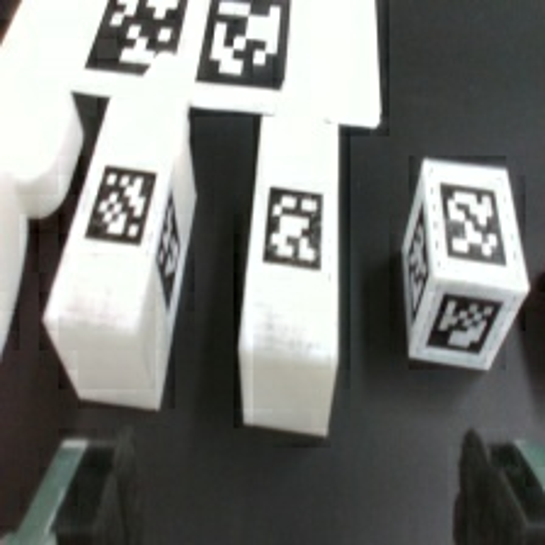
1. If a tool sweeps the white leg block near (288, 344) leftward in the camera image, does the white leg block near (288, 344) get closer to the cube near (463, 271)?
No.
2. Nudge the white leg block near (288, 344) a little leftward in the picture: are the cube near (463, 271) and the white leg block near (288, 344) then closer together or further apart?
Further apart.
